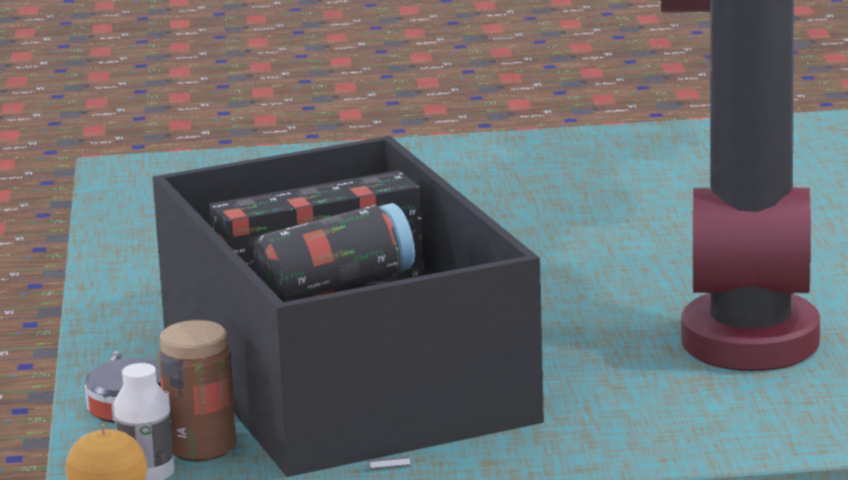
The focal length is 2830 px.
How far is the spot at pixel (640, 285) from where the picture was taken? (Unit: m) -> 3.00
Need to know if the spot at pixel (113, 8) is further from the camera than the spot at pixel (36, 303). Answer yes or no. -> Yes.
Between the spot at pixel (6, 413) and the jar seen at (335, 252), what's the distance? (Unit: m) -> 1.73
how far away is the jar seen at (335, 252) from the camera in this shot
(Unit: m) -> 2.68
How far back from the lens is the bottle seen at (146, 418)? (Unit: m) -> 2.58
